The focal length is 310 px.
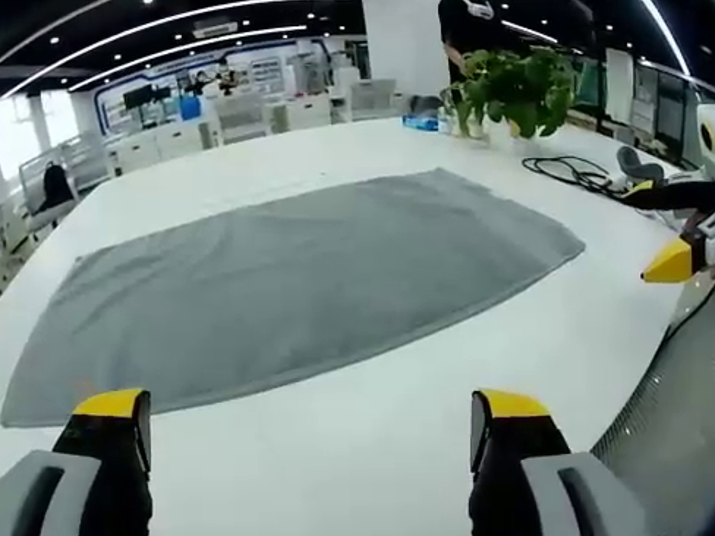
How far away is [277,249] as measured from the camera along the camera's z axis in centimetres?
36.5

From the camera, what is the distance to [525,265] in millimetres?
317

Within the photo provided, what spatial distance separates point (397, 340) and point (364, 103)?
9.519 ft

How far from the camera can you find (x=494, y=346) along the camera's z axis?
0.232 meters

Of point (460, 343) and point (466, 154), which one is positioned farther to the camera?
point (466, 154)

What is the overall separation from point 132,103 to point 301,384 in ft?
20.082

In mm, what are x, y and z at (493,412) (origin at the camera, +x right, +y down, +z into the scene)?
(46, 48, 89)

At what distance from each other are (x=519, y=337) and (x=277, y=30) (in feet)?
22.553

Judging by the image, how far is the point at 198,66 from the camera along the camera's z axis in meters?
4.579

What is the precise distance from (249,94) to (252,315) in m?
2.763

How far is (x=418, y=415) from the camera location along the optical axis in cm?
18.8

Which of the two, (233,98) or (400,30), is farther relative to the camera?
(400,30)

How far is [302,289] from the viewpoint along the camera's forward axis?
301 millimetres

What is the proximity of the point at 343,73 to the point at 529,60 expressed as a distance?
114.60 inches

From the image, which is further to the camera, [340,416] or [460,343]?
[460,343]

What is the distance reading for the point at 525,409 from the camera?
87 millimetres

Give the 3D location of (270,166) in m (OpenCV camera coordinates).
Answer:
(-0.202, -0.239, 0.683)

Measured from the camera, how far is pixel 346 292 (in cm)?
29.5

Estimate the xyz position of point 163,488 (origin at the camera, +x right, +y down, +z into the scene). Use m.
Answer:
(-0.118, 0.145, 0.132)

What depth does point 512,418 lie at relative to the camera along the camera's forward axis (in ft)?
0.274

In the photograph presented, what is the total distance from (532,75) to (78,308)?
98.1 centimetres

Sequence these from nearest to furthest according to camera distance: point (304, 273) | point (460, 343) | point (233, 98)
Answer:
point (460, 343), point (304, 273), point (233, 98)

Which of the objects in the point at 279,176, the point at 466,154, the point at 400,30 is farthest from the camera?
the point at 400,30
